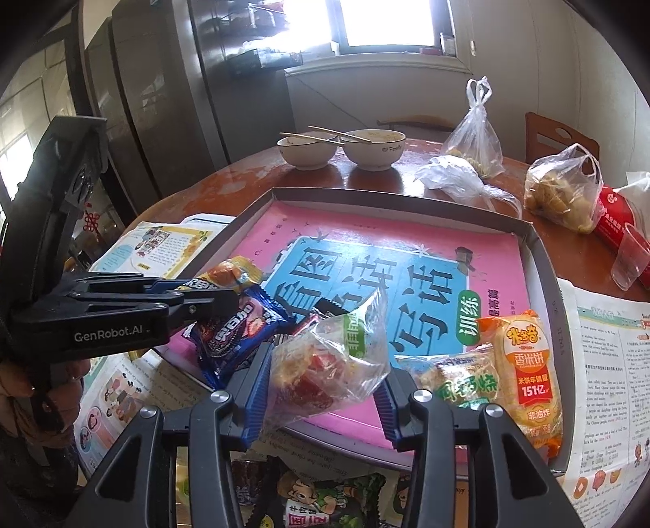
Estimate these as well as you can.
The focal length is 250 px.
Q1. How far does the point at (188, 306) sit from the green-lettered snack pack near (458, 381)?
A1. approx. 148 mm

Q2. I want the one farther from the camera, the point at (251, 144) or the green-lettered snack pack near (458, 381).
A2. the point at (251, 144)

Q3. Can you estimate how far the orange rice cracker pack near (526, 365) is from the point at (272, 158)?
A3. approx. 595 mm

